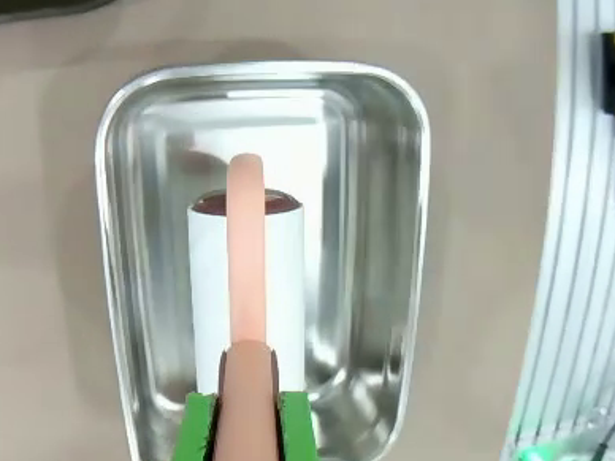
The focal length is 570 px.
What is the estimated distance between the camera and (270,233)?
0.191 metres

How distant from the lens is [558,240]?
51.8cm

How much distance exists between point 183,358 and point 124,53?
14.9cm

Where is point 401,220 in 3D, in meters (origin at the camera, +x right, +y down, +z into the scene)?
(0.041, -0.004, 0.245)

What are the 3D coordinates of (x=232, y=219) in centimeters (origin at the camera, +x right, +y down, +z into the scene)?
(-2.2, -0.3, 17.0)

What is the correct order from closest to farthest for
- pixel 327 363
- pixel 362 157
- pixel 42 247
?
pixel 42 247
pixel 362 157
pixel 327 363

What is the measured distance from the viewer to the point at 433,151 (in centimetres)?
29.1

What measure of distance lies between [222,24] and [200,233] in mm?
104

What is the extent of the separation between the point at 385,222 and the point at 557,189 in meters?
0.315

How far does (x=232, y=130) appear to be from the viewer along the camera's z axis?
10.09 inches

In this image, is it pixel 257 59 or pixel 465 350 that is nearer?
pixel 257 59

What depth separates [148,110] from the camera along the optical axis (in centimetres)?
23.4

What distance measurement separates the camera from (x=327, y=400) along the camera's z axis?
30.0 cm

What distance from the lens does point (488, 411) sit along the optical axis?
1.162ft

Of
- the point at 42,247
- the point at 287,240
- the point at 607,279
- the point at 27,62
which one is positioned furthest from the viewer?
the point at 607,279

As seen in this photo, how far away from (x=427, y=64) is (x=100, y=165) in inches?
6.69

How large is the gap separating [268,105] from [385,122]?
0.053m

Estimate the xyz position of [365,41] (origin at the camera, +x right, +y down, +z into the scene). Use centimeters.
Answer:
(2.9, -9.0, 26.6)

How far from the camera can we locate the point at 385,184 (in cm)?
25.4

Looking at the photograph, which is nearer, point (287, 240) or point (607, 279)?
point (287, 240)

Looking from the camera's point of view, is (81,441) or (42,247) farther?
(81,441)

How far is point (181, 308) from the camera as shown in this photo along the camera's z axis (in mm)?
271

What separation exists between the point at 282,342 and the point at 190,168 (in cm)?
9.8
